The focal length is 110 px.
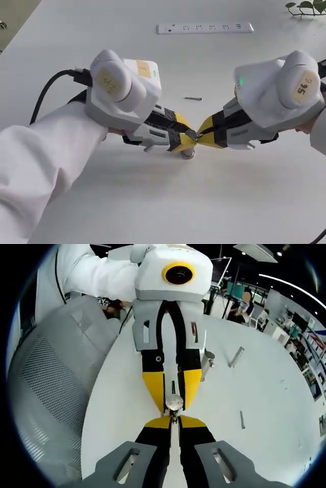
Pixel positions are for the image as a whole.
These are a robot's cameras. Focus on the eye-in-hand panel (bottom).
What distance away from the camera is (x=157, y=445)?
0.06 meters

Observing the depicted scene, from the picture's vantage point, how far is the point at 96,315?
0.721 ft

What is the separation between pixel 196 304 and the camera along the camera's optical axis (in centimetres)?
11.3

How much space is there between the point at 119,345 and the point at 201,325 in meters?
0.23

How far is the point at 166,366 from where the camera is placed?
0.23 meters

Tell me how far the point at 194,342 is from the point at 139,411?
131 millimetres

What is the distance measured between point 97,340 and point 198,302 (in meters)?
0.26

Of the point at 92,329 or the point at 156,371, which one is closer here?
the point at 156,371

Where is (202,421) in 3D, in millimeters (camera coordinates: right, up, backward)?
(55, -87, -159)

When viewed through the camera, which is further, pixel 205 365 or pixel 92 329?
pixel 92 329

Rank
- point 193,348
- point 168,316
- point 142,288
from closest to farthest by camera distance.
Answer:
1. point 142,288
2. point 193,348
3. point 168,316

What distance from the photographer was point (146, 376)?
4.11 inches

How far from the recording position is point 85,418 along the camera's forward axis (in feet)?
0.43

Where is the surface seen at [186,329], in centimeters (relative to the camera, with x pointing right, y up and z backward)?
(1.8, 4.2, -11.2)

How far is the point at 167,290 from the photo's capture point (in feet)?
0.28

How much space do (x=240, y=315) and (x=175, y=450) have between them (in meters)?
2.37

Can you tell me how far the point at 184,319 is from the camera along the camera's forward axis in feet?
0.37
